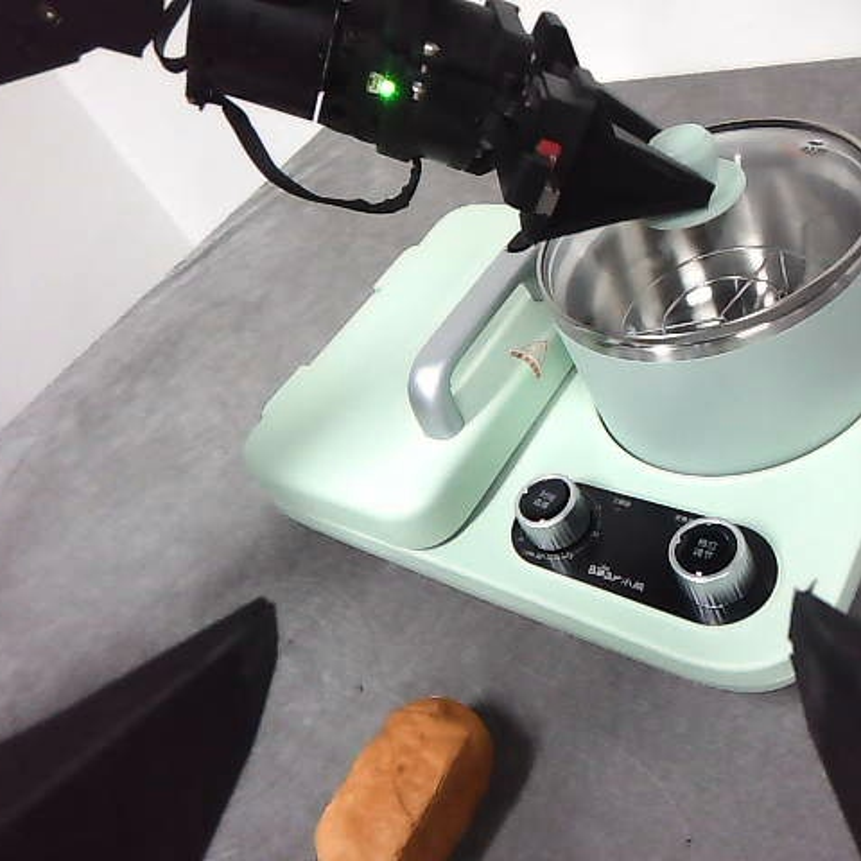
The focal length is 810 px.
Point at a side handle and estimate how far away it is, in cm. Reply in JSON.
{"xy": [429, 386], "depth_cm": 41.2}
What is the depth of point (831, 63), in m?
0.705
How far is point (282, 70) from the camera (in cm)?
29.6
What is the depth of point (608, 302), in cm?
41.9
